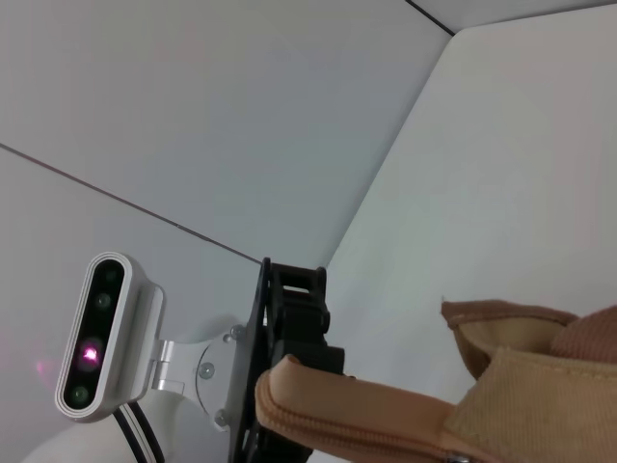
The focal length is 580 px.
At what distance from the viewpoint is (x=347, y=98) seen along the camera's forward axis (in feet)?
2.570

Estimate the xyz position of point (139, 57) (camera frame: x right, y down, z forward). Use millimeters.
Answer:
(-205, -205, 686)

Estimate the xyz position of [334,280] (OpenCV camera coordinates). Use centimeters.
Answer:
(2.5, 6.3, 78.0)

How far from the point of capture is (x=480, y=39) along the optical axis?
0.728 m

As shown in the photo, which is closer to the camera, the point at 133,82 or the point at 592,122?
the point at 592,122

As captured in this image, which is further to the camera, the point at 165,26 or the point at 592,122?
the point at 165,26

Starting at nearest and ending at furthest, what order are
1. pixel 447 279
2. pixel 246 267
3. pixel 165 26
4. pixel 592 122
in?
pixel 592 122 < pixel 447 279 < pixel 165 26 < pixel 246 267

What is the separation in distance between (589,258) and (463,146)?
0.796 feet

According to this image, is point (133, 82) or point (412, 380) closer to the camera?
point (412, 380)

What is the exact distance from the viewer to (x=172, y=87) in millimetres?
706

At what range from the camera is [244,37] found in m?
0.720

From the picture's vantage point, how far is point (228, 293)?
79.4 centimetres

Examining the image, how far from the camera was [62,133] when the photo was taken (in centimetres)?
67.9

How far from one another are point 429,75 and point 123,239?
46.2 centimetres

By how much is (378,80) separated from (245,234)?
0.275 meters

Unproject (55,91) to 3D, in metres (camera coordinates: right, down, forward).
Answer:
(-0.293, -0.160, 0.666)

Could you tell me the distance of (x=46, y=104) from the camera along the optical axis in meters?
0.667

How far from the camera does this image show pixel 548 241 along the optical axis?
49.3cm

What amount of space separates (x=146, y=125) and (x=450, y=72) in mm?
389

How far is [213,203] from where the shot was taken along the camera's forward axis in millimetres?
758

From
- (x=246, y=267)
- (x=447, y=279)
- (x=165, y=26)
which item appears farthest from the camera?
(x=246, y=267)

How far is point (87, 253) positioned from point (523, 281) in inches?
20.00

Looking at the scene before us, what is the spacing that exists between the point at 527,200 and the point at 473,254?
0.072m
